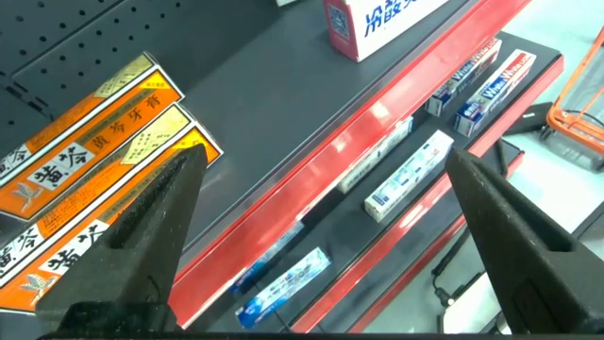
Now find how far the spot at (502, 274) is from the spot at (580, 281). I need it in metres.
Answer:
0.023 metres
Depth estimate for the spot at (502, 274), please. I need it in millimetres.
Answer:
91 millimetres
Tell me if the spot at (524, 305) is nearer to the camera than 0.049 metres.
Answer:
Nope
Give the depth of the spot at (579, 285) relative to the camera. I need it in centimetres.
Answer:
6.9 centimetres
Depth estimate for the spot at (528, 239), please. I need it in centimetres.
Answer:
8.1 centimetres
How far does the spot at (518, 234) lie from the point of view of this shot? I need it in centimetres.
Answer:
8.4 centimetres
